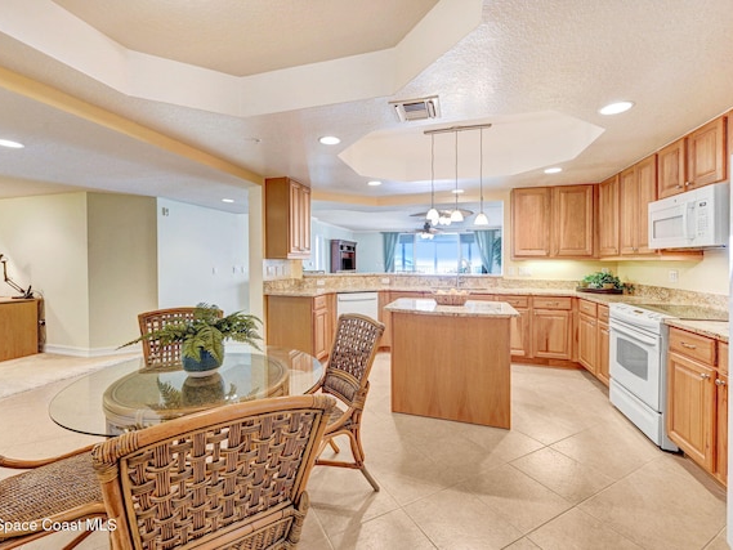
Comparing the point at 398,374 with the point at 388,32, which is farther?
the point at 398,374

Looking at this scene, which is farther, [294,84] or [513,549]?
[294,84]

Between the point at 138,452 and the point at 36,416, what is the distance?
332cm

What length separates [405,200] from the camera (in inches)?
211

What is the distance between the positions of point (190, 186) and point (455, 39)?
3.69 meters

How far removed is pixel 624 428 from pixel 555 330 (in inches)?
63.2

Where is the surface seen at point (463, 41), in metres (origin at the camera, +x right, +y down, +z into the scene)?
(0.42, -1.03, 1.60)

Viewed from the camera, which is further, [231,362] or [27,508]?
[231,362]

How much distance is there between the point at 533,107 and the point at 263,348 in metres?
2.40

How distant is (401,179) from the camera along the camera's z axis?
4.37 metres

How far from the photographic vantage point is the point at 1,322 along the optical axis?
4517 mm

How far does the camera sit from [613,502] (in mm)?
1938

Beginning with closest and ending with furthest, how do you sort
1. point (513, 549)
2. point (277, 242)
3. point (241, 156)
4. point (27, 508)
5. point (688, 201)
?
1. point (27, 508)
2. point (513, 549)
3. point (688, 201)
4. point (241, 156)
5. point (277, 242)

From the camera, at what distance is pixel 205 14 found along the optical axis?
173 cm

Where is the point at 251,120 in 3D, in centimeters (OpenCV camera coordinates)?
(-79, -106, 243)

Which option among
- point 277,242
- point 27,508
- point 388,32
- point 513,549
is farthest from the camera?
point 277,242

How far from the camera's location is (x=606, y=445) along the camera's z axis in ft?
8.35

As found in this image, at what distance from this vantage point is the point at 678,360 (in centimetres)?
234

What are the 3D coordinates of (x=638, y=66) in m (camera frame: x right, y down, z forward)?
(1.36, -1.05, 1.85)

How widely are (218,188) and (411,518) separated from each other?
4058 millimetres

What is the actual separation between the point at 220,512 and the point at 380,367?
364cm

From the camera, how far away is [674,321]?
2380 mm

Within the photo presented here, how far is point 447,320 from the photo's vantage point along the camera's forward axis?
289 centimetres
